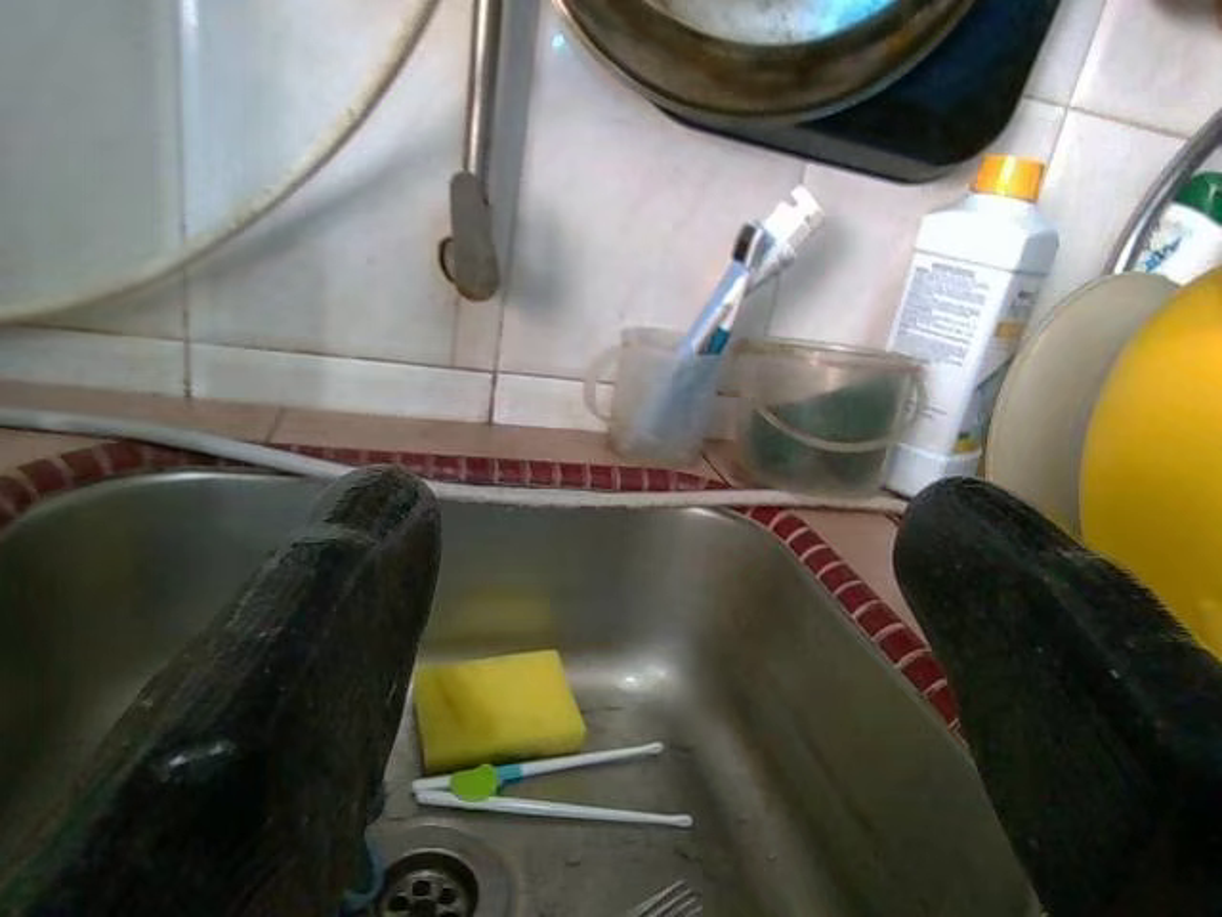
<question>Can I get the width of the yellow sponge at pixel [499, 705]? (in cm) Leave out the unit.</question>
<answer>6.4</answer>
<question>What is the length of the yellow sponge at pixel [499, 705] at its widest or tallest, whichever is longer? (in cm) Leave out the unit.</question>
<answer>9.5</answer>
